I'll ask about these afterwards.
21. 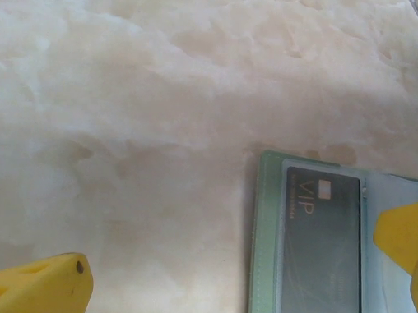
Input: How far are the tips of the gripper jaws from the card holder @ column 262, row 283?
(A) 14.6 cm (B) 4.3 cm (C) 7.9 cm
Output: C
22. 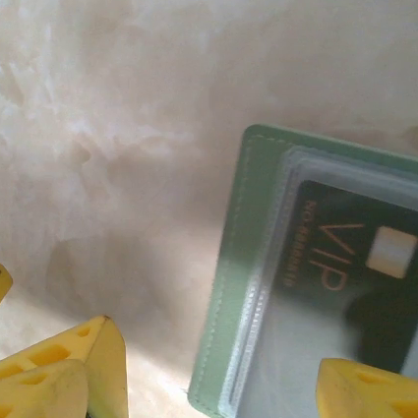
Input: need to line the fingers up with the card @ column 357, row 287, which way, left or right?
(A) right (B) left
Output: A
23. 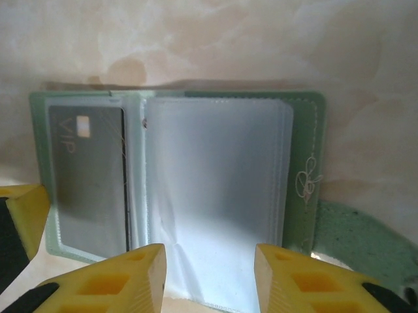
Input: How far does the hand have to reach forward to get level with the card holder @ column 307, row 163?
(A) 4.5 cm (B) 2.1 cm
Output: B
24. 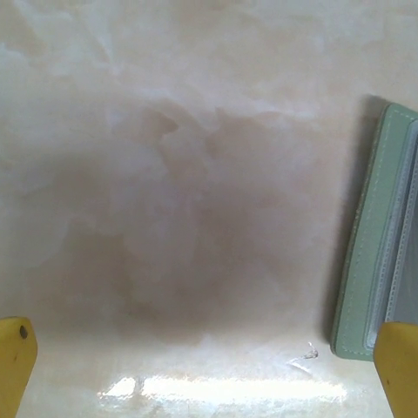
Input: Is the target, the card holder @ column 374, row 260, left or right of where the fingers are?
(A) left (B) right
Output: B
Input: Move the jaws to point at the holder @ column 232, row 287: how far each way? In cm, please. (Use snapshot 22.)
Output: Right by 1.0 cm, up by 0.3 cm.
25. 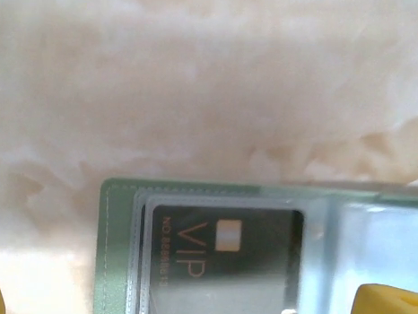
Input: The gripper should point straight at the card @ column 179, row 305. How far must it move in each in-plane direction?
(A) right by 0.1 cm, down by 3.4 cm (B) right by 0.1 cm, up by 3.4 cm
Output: A
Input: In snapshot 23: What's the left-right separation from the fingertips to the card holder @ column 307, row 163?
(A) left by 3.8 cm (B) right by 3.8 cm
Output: B
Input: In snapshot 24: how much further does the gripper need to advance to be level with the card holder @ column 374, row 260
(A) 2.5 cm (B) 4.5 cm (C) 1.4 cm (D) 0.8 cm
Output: B
